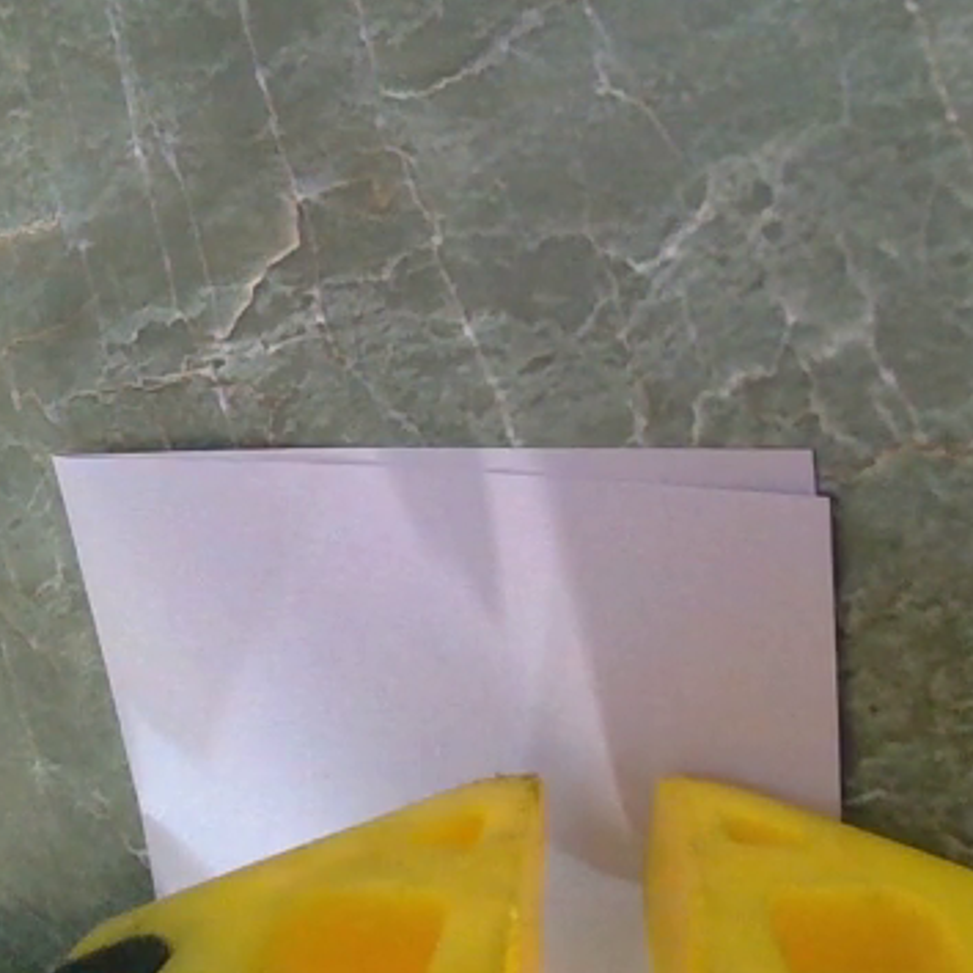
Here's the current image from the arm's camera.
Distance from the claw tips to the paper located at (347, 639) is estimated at 0.035 m.
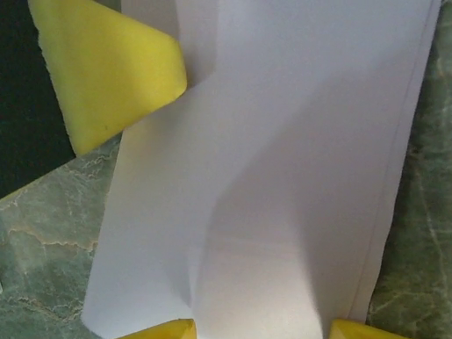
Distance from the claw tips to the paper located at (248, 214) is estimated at 0.034 m.
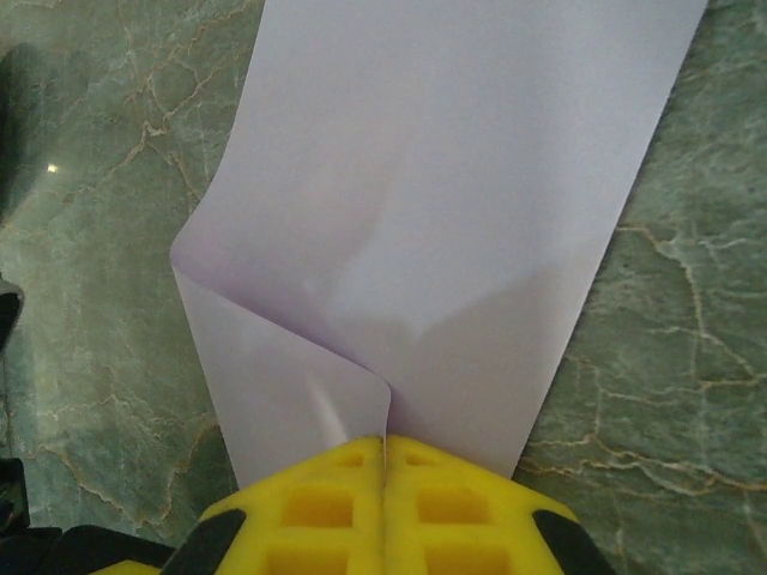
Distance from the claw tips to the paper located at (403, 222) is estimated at 0.047 m.
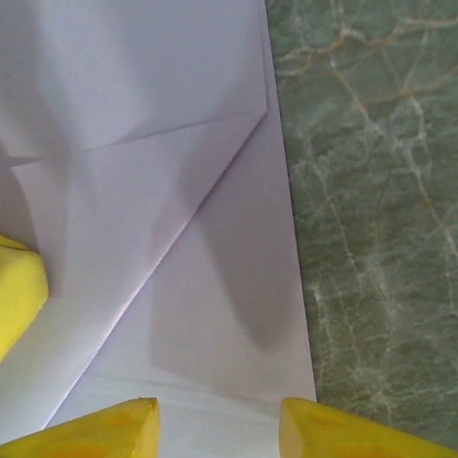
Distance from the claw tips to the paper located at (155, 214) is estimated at 0.049 m.
